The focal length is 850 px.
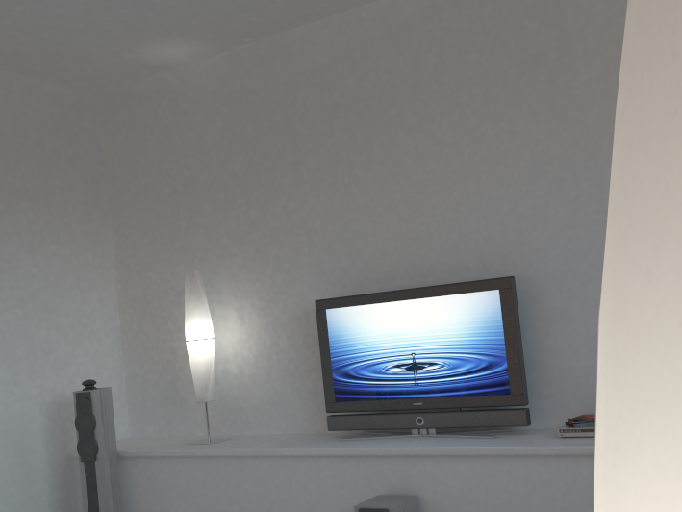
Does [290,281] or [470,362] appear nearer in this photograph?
[470,362]

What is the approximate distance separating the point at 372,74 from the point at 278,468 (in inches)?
105

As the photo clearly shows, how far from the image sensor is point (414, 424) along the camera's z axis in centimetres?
528

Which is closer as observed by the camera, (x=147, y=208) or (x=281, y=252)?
(x=281, y=252)

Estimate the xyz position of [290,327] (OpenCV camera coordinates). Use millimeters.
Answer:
(-357, 511, 6058)

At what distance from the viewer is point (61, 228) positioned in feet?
21.4

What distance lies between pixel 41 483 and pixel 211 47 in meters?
3.40

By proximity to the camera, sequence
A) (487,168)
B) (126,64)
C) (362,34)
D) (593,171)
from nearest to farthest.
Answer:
(593,171)
(487,168)
(362,34)
(126,64)

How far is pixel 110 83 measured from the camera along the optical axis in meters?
6.83

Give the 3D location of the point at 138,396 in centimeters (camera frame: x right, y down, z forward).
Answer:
(-164, 114, 681)

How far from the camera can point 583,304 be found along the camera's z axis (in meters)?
5.01

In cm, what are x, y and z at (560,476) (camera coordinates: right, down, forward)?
(114, 115, 445)

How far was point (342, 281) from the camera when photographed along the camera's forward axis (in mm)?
5845

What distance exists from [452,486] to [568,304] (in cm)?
126

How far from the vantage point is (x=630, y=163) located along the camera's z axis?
0.36 m

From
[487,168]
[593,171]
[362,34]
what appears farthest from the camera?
[362,34]

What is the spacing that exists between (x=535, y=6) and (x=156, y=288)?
11.5ft

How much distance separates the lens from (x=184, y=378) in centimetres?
657

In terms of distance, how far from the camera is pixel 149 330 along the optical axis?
6.76m

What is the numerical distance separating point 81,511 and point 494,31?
449 centimetres

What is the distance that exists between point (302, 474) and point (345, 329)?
967mm

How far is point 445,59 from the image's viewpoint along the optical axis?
549cm
